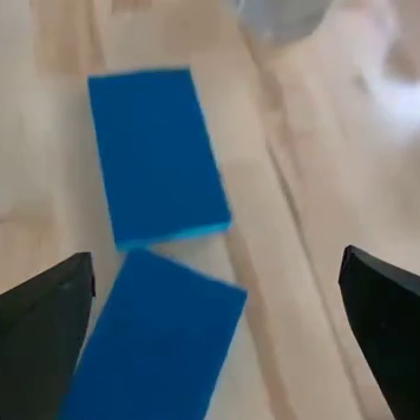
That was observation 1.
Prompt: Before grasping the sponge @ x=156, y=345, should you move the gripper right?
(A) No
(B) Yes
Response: A

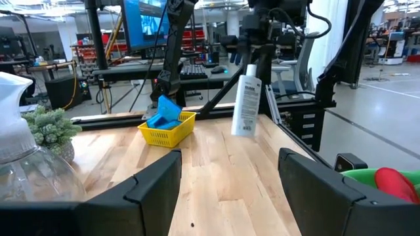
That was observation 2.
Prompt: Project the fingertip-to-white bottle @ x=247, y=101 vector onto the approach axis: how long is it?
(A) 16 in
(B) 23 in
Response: A

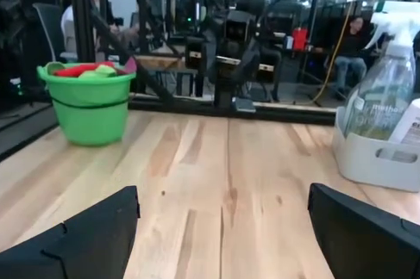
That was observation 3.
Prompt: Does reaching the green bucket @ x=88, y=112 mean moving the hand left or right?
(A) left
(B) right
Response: A

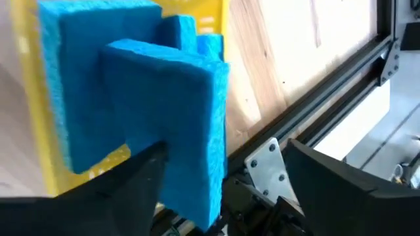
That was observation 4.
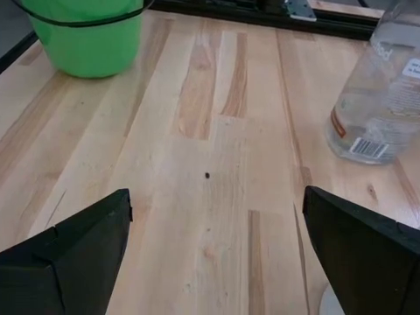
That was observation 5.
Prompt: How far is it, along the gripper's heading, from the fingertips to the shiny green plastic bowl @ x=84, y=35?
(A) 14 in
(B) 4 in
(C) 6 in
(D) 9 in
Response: D

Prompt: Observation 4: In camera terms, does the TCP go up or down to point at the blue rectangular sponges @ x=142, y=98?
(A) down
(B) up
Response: B

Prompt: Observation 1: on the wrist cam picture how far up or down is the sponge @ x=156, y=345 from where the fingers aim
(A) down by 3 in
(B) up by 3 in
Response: A

